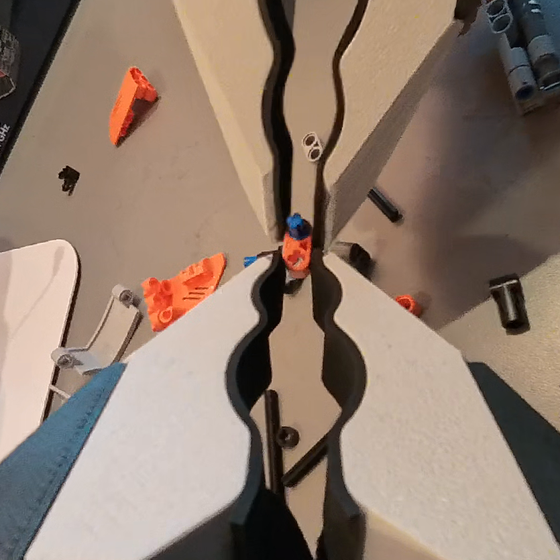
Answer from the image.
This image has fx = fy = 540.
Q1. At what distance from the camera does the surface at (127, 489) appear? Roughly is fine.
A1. about 0.07 m

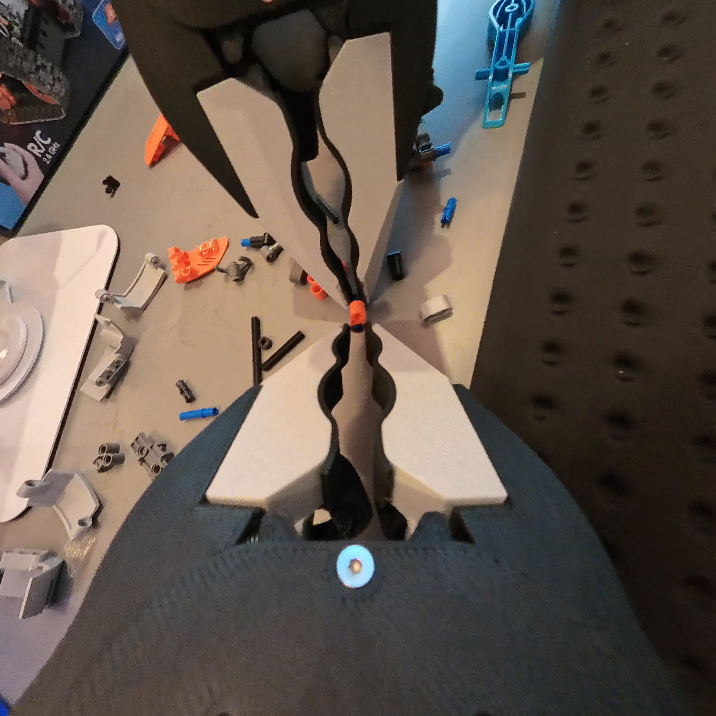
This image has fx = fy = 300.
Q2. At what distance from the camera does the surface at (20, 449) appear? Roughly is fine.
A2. about 0.21 m

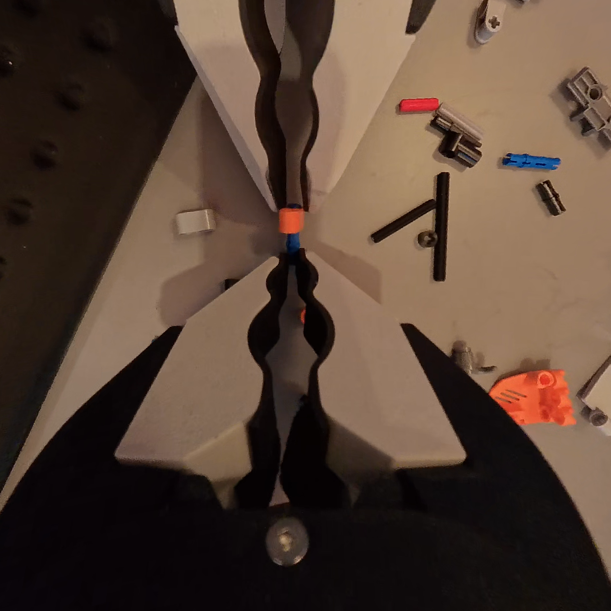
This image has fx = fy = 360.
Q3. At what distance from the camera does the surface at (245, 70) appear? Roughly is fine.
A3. about 0.10 m

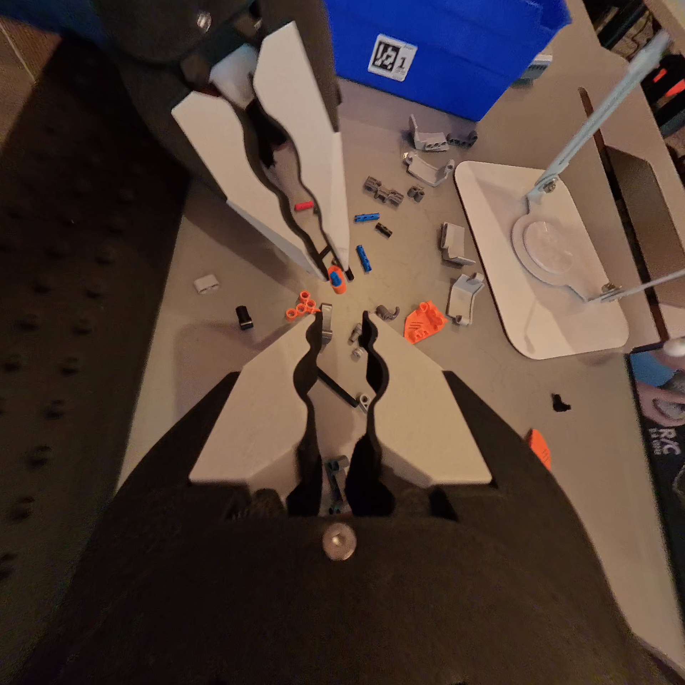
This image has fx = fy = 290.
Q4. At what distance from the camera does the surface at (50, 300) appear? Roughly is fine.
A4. about 0.15 m

